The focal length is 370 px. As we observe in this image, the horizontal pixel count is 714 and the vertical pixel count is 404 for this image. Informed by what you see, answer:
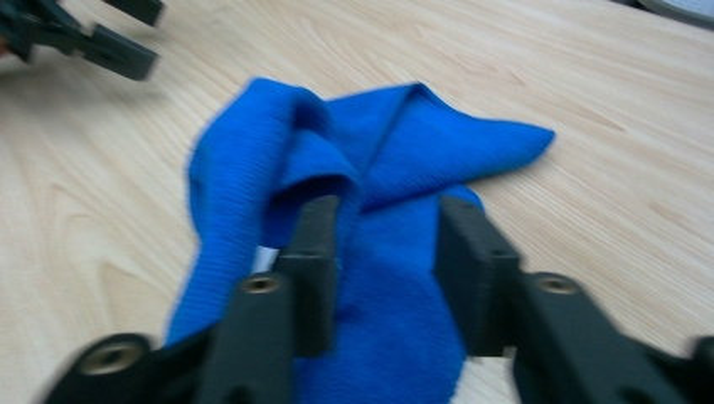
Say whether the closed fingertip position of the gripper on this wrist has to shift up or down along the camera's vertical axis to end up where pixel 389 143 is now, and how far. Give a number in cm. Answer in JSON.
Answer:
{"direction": "up", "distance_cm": 4.0}

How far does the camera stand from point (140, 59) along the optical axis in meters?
0.245

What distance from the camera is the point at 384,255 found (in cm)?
17.2

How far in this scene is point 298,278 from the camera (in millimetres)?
75

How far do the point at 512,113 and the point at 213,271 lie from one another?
0.217m

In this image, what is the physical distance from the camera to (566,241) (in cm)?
18.6

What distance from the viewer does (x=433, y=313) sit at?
0.151 metres

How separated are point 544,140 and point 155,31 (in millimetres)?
333

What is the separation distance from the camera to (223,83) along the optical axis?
27.4cm

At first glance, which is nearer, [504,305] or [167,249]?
[504,305]

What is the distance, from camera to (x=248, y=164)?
6.22 inches

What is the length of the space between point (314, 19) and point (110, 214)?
24.2cm

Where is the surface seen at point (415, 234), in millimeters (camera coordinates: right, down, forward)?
(30, 17, 186)

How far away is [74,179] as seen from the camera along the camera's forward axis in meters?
0.215

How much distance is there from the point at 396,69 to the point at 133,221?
0.208 metres

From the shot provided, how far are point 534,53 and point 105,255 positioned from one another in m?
0.331

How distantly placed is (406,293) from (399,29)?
0.253m

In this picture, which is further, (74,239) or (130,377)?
(74,239)

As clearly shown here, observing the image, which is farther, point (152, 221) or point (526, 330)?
point (152, 221)

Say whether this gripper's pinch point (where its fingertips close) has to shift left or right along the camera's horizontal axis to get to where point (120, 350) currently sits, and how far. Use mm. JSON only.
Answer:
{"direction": "left", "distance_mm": 47}

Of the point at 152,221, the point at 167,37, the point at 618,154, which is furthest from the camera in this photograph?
the point at 167,37

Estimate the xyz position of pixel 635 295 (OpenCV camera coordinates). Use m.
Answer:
(0.129, 0.043, 0.168)

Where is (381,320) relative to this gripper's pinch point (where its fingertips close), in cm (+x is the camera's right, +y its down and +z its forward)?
(0.2, 4.4, 4.2)

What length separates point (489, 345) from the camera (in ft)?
0.250

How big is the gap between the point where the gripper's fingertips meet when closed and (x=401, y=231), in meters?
0.077

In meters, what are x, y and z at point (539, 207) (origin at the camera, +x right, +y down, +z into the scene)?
(0.100, 0.003, 0.199)

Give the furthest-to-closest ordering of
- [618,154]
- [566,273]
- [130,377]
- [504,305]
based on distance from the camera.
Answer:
[618,154]
[566,273]
[504,305]
[130,377]
